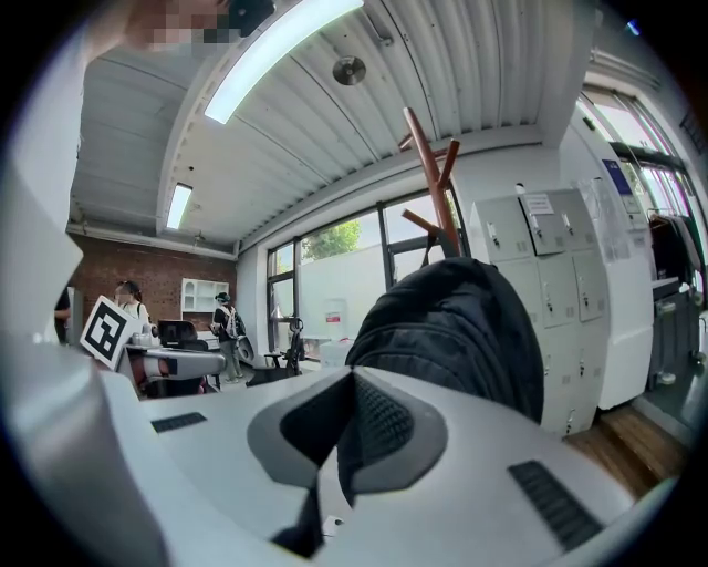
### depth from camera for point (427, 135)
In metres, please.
1.410 m

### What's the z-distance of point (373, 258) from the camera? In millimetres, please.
2186 mm

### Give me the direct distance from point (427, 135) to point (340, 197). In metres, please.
1.350 m

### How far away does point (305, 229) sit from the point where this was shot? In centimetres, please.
277.4 cm

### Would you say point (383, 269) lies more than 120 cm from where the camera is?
yes

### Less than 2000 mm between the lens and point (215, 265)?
no

